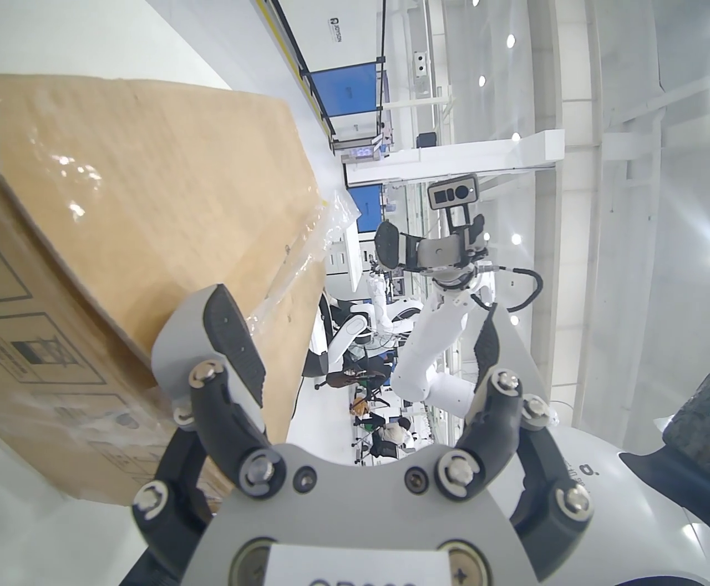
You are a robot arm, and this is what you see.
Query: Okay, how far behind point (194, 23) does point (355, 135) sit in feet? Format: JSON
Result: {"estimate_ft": 14.3}
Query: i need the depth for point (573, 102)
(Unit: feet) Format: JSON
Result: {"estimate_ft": 15.9}
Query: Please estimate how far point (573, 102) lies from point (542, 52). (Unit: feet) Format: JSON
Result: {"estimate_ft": 4.0}
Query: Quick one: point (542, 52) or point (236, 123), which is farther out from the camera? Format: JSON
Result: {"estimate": "point (542, 52)"}
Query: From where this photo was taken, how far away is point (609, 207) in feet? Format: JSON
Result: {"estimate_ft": 16.8}
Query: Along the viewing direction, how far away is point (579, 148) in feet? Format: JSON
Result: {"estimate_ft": 16.7}
